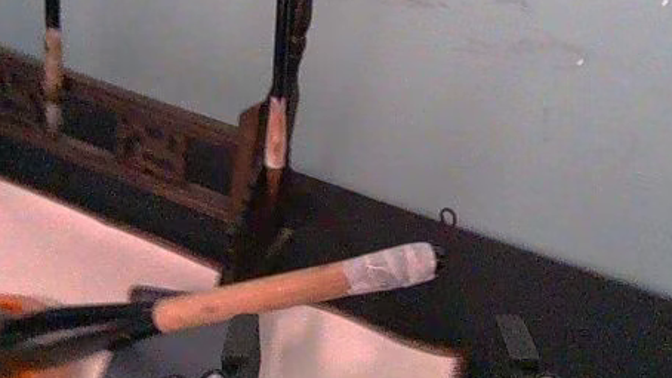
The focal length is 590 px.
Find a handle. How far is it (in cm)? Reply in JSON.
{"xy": [404, 266], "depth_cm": 21.2}
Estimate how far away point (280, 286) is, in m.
0.224
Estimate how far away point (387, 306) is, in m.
0.376
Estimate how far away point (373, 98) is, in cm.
46.7
